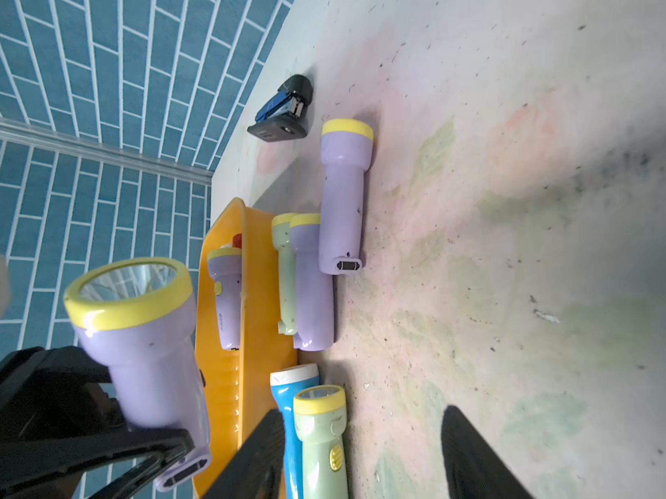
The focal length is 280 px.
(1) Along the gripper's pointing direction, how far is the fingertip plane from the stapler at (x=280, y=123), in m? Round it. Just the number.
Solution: 0.32
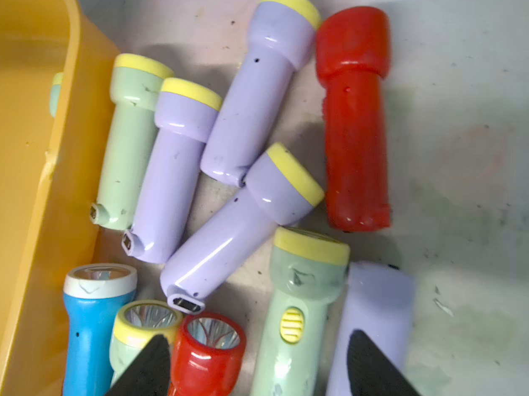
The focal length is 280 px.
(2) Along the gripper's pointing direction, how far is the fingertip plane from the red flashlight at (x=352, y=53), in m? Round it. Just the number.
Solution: 0.12
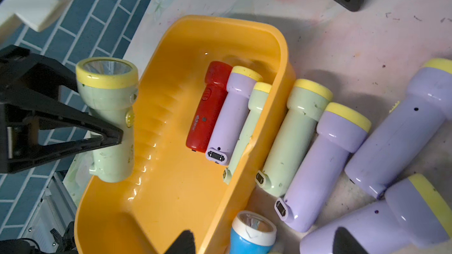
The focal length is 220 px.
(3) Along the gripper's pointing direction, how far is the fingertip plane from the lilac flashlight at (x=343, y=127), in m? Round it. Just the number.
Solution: 0.11
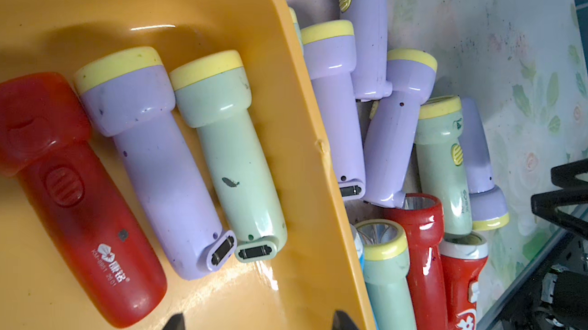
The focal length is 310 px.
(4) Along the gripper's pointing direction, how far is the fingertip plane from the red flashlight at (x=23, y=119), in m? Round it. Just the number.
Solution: 0.06
